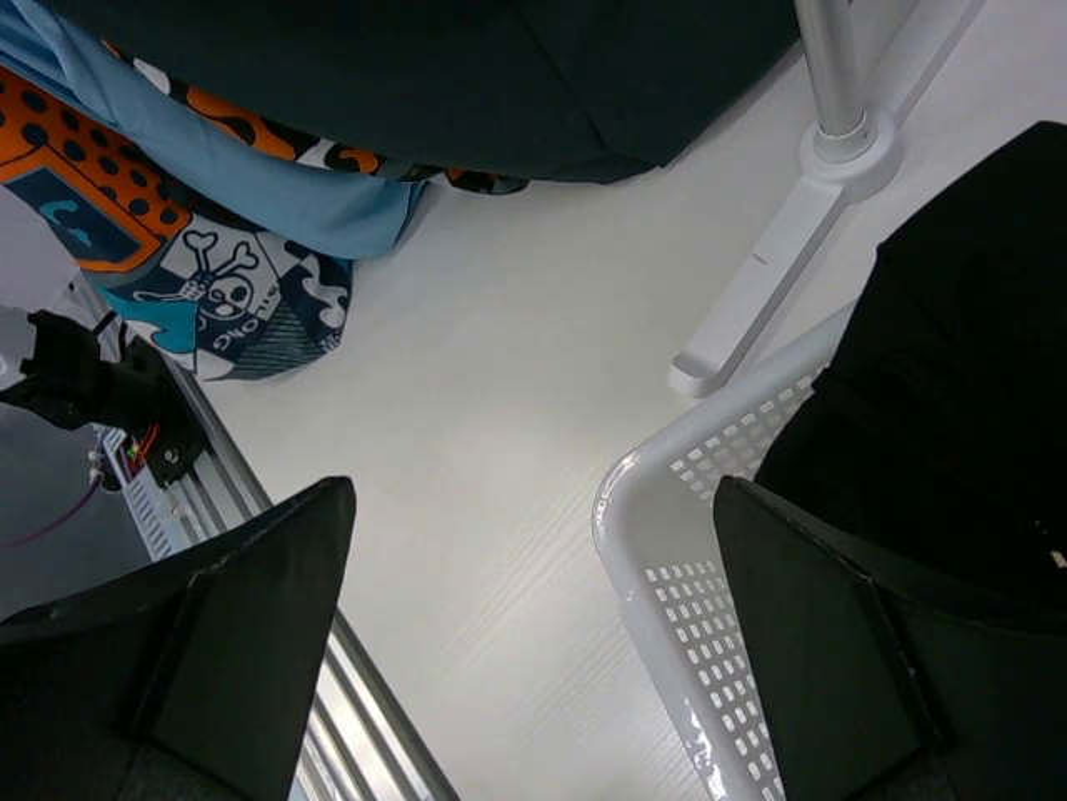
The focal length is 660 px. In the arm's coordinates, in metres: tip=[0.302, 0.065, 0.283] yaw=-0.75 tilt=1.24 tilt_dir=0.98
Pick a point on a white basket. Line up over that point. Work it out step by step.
White basket: at (654, 533)
Where the gripper would land: (736, 575)
Gap right in the image ≈ -0.027 m
Gap up in the image ≈ 0.017 m
Image right, in the arm's axes = (cos(yaw), sin(yaw)) = (cos(-0.75), sin(-0.75)) = (0.732, -0.682)
Image up, in the arm's axes = (-sin(yaw), cos(yaw)) = (0.682, 0.732)
Move = gap right · image right + gap up · image up = -0.027 · (0.732, -0.682) + 0.017 · (0.682, 0.732) = (-0.008, 0.031) m
Goal = tip + move = (0.302, 0.065) + (-0.008, 0.031) = (0.294, 0.096) m
Distance to move = √((-0.008)² + 0.031²) = 0.032 m
Already lined up (within 0.02 m)? 0.032 ≥ 0.02, so no
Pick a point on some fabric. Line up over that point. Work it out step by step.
Fabric: at (554, 90)
Where the gripper would land: (736, 575)
Gap right in the image ≈ -0.060 m
Gap up in the image ≈ 0.282 m
Image right, in the arm's axes = (cos(yaw), sin(yaw)) = (cos(-0.75), sin(-0.75)) = (0.732, -0.682)
Image up, in the arm's axes = (-sin(yaw), cos(yaw)) = (0.682, 0.732)
Move = gap right · image right + gap up · image up = -0.060 · (0.732, -0.682) + 0.282 · (0.682, 0.732) = (0.148, 0.247) m
Goal = tip + move = (0.302, 0.065) + (0.148, 0.247) = (0.450, 0.312) m
Distance to move = √(0.148² + 0.247²) = 0.288 m
Already lined up (within 0.02 m)? 0.288 ≥ 0.02, so no
